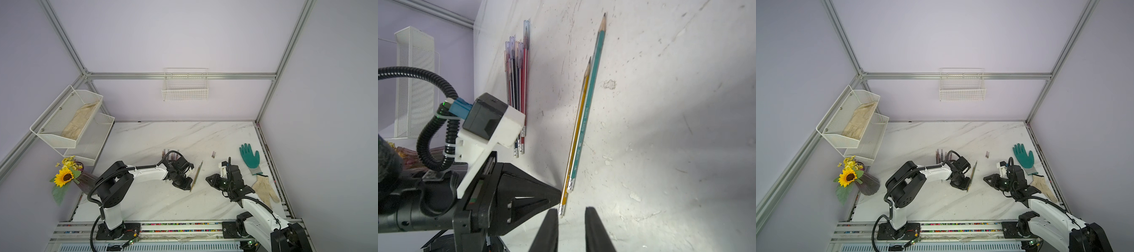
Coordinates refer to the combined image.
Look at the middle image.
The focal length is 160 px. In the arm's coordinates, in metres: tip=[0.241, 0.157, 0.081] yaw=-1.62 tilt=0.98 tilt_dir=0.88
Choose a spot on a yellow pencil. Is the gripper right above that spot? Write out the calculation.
Yellow pencil: pixel (577, 126)
Going straight down, the gripper lands at: (630, 191)
Offset right in the image ≈ -0.064 m
Offset up in the image ≈ 0.057 m
Image right, in the arm's axes = (cos(yaw), sin(yaw)) = (cos(-1.62), sin(-1.62)) = (-0.049, -0.999)
Image up, in the arm's axes = (-sin(yaw), cos(yaw)) = (0.999, -0.049)
Move = offset right × image right + offset up × image up = -0.064 × (-0.049, -0.999) + 0.057 × (0.999, -0.049) = (0.060, 0.061) m
New position = tip + move = (0.241, 0.157) + (0.060, 0.061) = (0.301, 0.218) m
Length of the move = √(0.060² + 0.061²) = 0.086 m
Lined up (within 0.02 m)? 0.086 ≥ 0.02, so no
